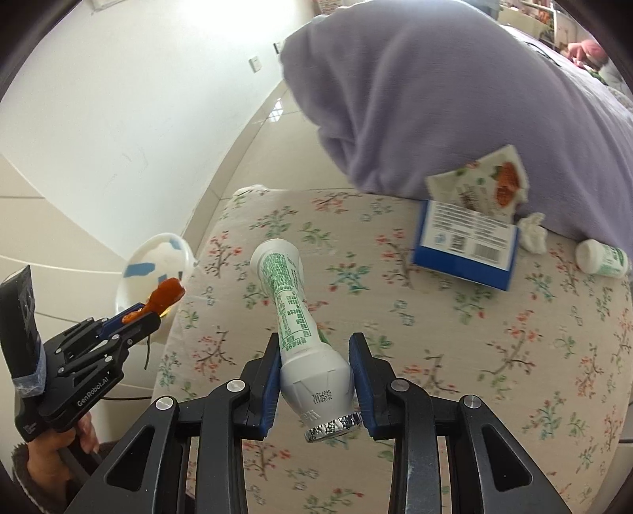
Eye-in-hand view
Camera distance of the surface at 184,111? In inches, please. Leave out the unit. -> 22.9
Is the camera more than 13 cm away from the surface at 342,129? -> yes
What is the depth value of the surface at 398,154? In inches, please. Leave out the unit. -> 8.4
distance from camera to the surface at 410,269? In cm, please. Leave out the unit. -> 21.2
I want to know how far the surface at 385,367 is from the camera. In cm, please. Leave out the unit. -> 8.8
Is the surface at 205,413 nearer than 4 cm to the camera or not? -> no
